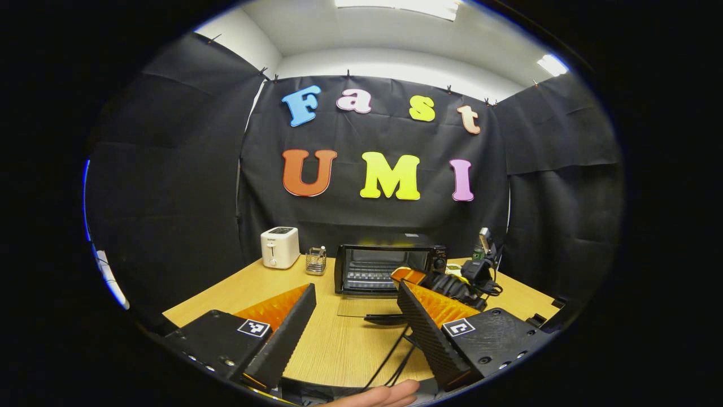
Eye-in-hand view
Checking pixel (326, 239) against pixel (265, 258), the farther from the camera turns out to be pixel (326, 239).
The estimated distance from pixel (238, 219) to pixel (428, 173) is 115.2 cm.
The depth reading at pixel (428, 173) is 97.7 cm.
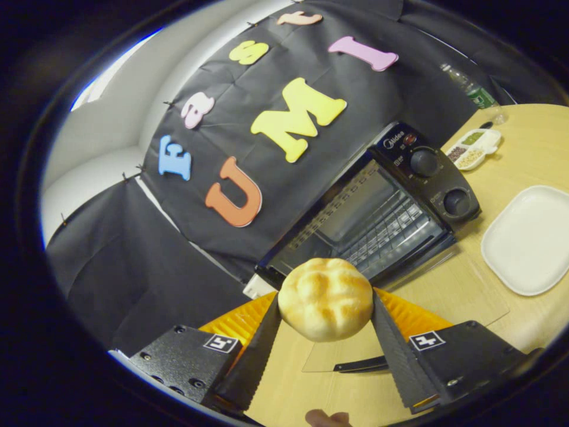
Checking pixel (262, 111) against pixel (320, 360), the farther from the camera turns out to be pixel (262, 111).
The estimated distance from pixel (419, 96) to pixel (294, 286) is 81.2 cm.
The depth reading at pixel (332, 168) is 70.2 cm.
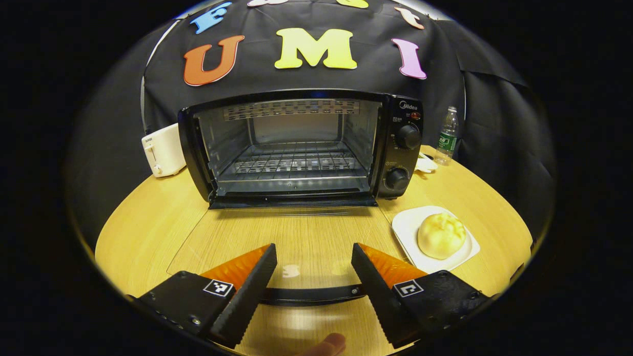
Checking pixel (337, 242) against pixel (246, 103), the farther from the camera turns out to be pixel (337, 242).
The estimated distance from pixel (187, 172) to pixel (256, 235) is 35.2 cm.
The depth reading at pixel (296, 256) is 16.6 cm.
